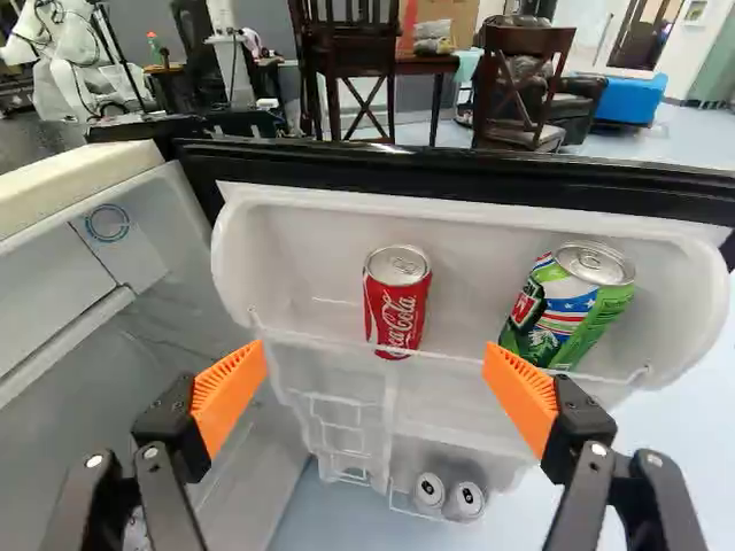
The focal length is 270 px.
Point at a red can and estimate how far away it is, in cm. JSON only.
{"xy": [397, 301], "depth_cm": 21.3}
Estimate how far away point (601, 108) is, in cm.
297.5
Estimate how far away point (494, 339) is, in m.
0.289
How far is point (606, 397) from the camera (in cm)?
24.7
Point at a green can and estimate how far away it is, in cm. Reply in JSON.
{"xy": [567, 304], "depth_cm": 19.0}
